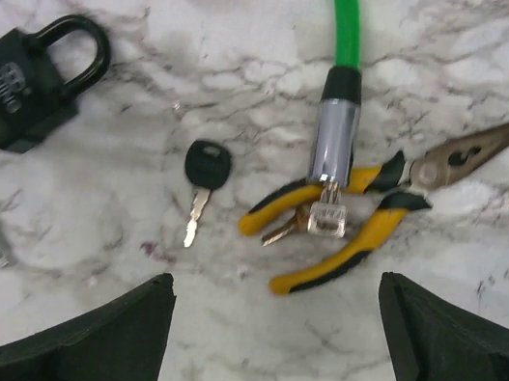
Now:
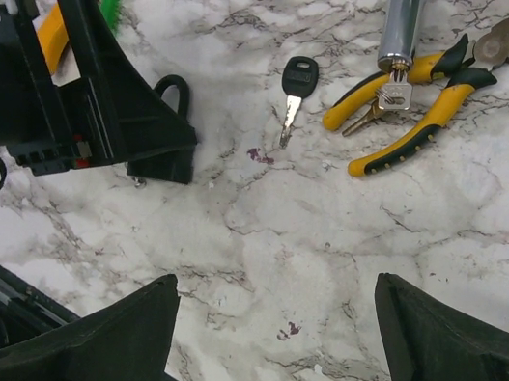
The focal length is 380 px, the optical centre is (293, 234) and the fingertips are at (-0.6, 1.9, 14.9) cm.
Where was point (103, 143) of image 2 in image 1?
out of view
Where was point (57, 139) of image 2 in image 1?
out of view
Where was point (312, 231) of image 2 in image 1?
[226, 345]
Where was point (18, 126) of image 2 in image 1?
out of view
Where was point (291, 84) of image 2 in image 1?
[198, 173]
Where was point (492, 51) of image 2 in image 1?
[428, 177]
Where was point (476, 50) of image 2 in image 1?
[413, 173]
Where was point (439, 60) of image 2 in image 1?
[375, 179]
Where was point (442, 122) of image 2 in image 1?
[376, 246]
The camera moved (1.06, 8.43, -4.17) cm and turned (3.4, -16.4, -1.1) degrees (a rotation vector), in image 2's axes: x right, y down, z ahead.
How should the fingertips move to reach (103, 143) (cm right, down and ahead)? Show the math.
In image 1: out of view, so can't triangulate
Estimated depth ≈ 21.9 cm
Right of the camera ≈ -11.1 cm
Down from the camera ≈ -5.3 cm
Offset = (right, down, depth) - fingertips = (-11.1, -5.3, 21.9) - (-0.6, 1.9, 14.9) = (-10.5, -7.2, 7.0) cm
If I closed now, would that point be between the fingertips? no
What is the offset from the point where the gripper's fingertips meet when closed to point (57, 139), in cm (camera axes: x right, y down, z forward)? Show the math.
In image 1: out of view, so can't triangulate
Estimated depth ≈ 21.6 cm
Right of the camera ≈ -13.6 cm
Down from the camera ≈ -5.5 cm
Offset = (right, down, depth) - fingertips = (-13.6, -5.5, 21.6) - (-0.6, 1.9, 14.9) = (-13.0, -7.4, 6.7) cm
If I closed now, would that point be between the fingertips? no
